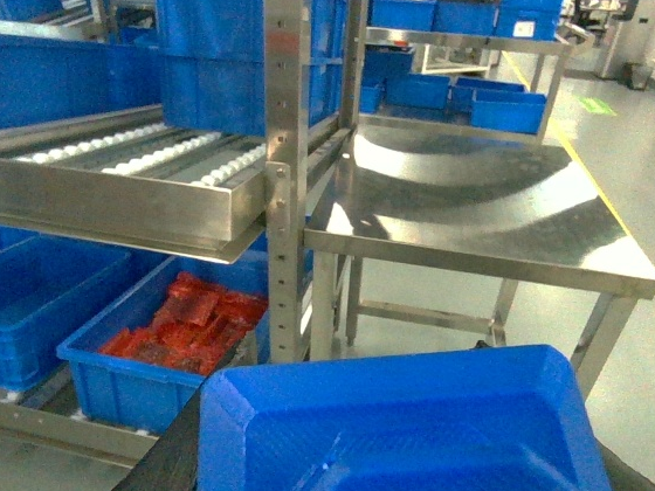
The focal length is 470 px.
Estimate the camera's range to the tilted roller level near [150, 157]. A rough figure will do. 80 centimeters
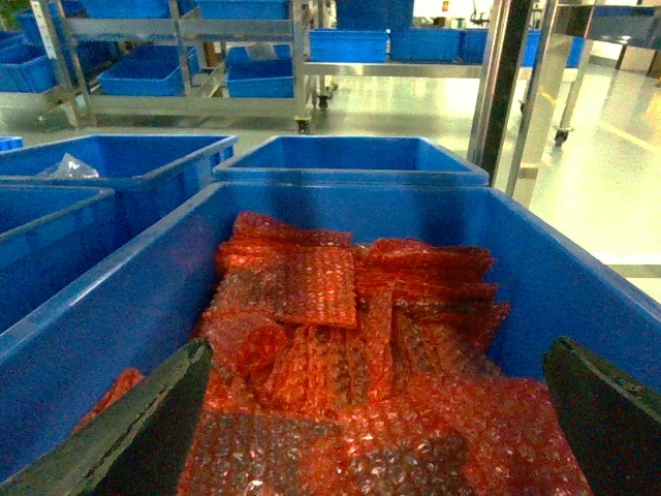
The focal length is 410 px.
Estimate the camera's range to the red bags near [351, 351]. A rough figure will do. 34 centimeters
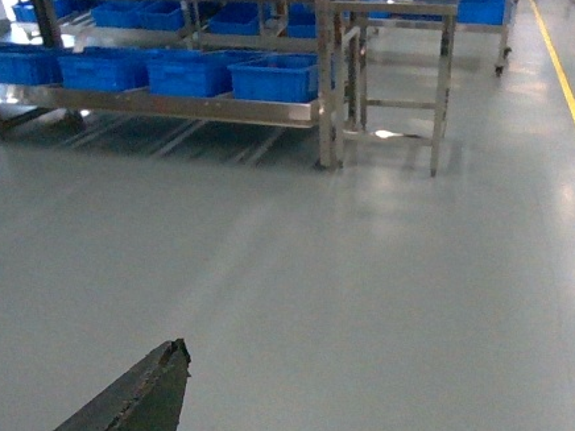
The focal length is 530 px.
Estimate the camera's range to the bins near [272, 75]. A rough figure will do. 242 centimeters
